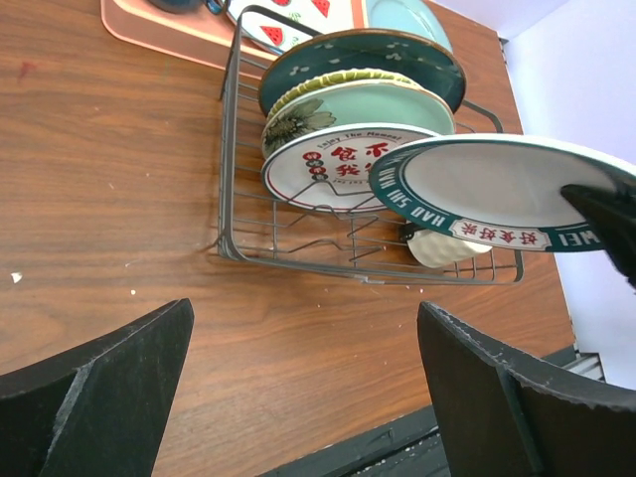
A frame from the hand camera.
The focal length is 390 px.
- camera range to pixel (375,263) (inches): 20.4
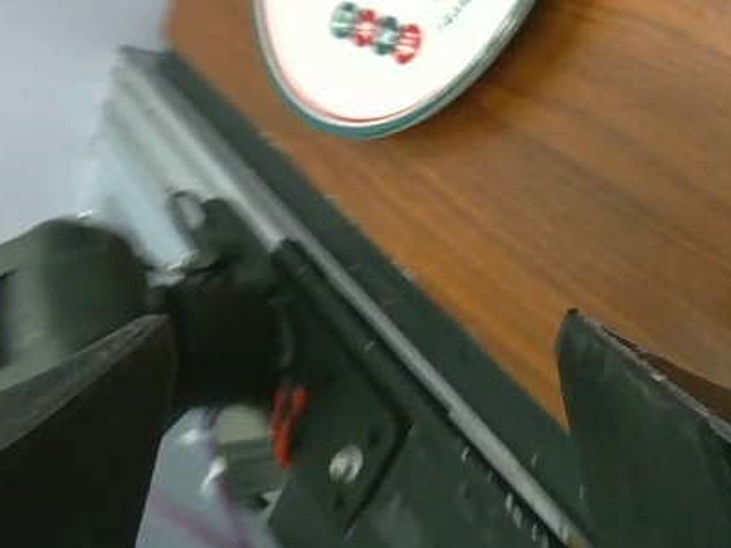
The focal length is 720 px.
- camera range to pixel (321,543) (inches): 13.8
